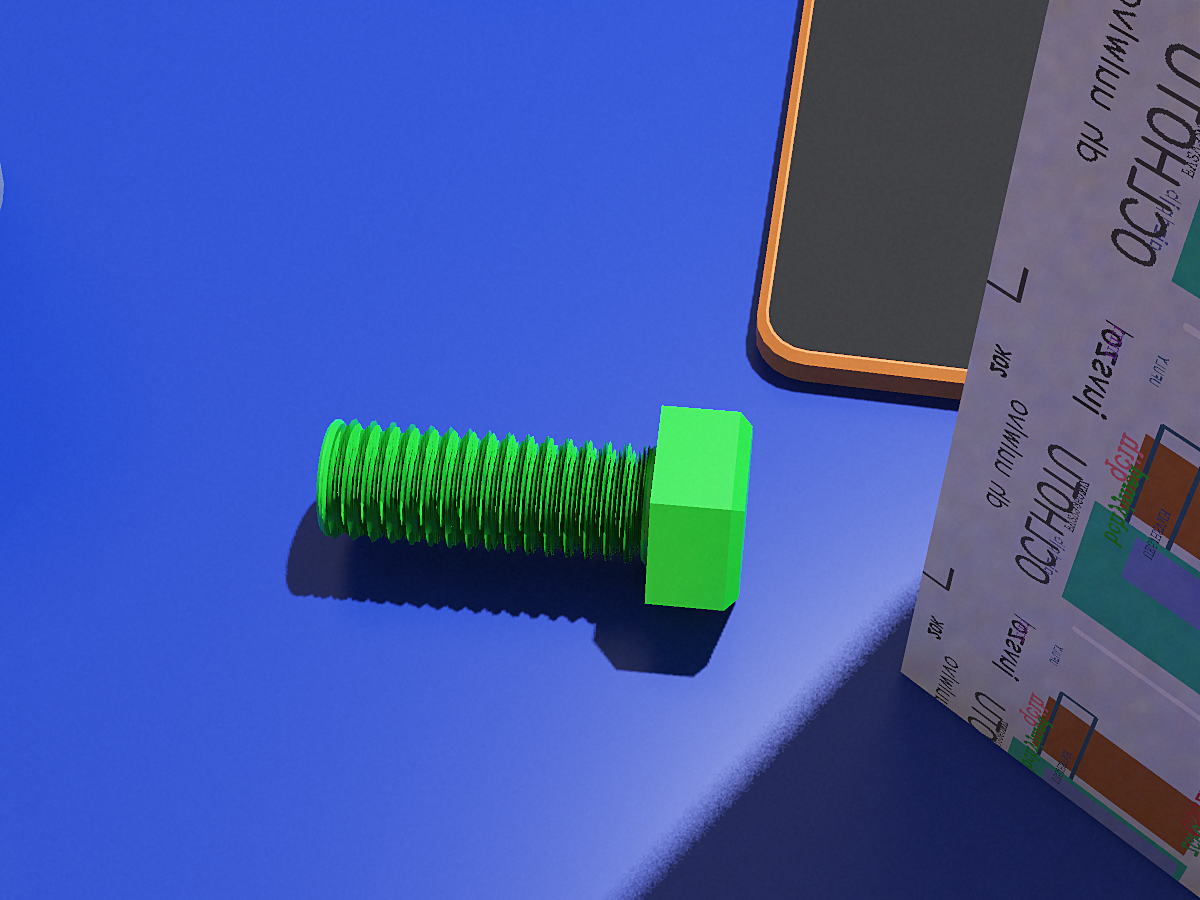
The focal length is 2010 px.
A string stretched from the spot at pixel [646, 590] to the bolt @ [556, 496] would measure 0.8 in.
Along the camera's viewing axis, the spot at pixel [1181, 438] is 9.1 in out.
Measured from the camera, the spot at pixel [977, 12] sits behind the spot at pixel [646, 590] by 3.1 in.
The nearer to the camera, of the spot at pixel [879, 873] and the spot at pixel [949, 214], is the spot at pixel [879, 873].
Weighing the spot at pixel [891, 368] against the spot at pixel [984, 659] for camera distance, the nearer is the spot at pixel [984, 659].
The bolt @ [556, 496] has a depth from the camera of 12.6 in.
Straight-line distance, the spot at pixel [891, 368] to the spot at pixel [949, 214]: 1.4 in.
